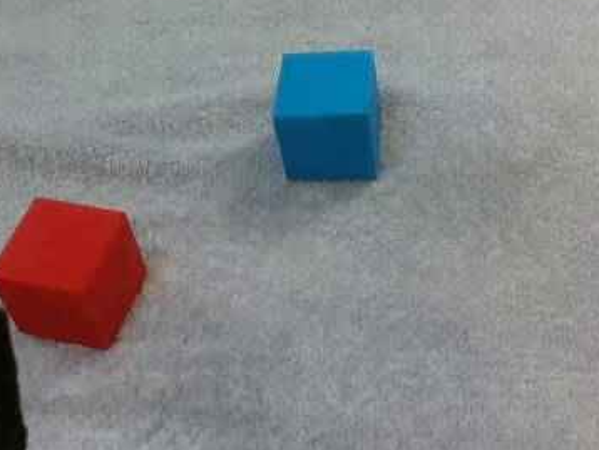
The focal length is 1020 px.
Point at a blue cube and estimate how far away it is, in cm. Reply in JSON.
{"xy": [325, 117], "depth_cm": 40.9}
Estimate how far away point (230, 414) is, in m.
0.365
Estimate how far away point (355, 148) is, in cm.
42.0
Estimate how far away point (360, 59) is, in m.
0.428
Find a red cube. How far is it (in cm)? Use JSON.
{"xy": [69, 271], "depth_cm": 37.2}
